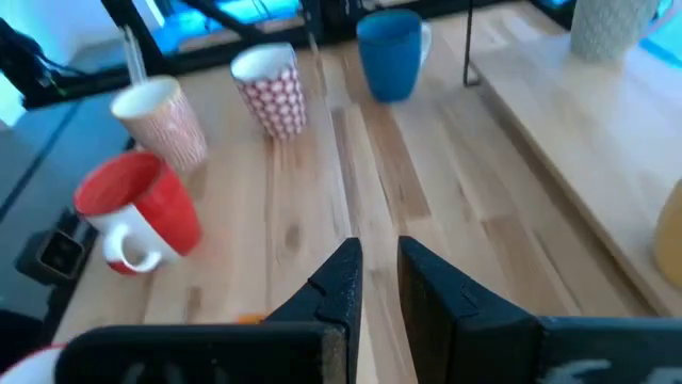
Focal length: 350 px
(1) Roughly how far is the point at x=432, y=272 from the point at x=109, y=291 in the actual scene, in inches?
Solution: It's about 16.3 in.
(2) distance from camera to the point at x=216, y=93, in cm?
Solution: Maybe 61.9 cm.
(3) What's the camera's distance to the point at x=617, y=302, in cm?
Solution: I'd estimate 28.4 cm.
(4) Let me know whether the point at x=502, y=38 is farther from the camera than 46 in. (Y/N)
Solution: N
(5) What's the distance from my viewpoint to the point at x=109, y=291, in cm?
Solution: The camera is 37.3 cm from the point at x=109, y=291.
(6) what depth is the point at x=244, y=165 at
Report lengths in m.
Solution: Looks like 0.476 m.
